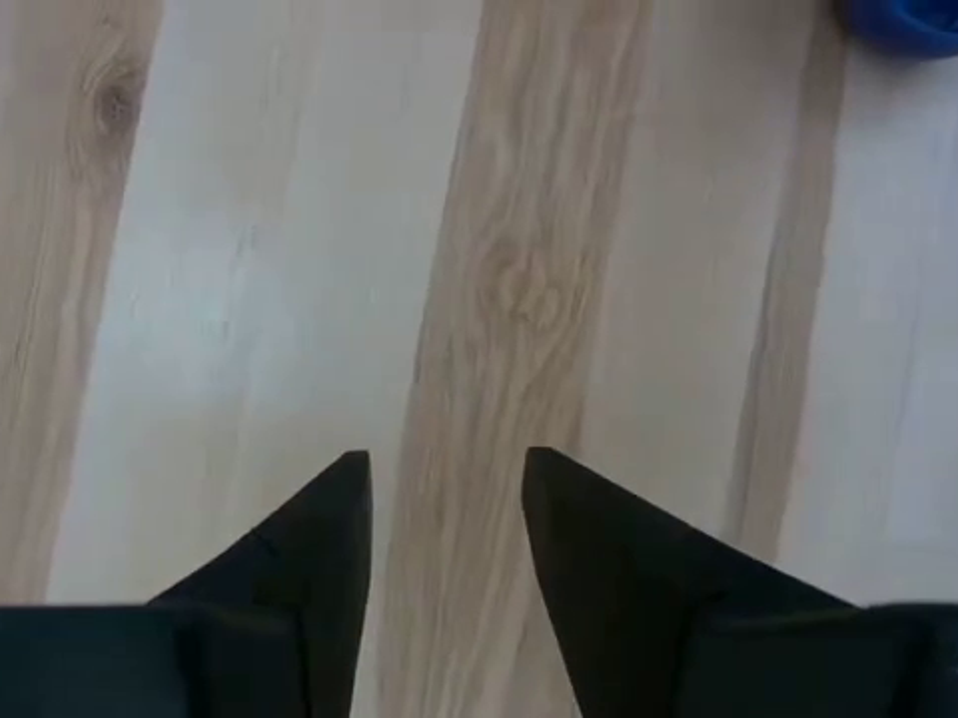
<question>How much left-right adjustment before the fingers are lined up with the dark blue measuring cup? Use mm. No need to be exact. Just the number. Use signs: + is right.</question>
<answer>121</answer>
<question>gripper pushed 30mm where it points... still short of the dark blue measuring cup? Yes or no?</question>
<answer>yes</answer>
<question>From the gripper's perspective, how far above or below its aim is the dark blue measuring cup? Use mm. No need to be exact. Just the number. Use signs: + is up.</question>
<answer>79</answer>
